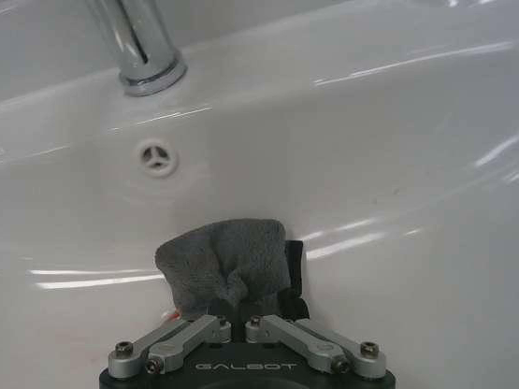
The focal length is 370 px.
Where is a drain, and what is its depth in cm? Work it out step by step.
Location: (158, 161)
Endpoints: (138, 158), (177, 158)
Apparent size = 177 - 138 = 39 px
Real size ≈ 2.6 cm
Depth = focal length × real size / apparent size = 370 × 2.6 / 39 = 24.7 cm
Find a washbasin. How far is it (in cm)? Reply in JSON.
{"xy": [355, 122], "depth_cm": 20.8}
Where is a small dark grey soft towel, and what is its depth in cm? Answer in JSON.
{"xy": [231, 261], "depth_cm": 22.8}
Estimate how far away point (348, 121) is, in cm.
20.8
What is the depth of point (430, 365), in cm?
21.0
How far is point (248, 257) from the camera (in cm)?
22.9
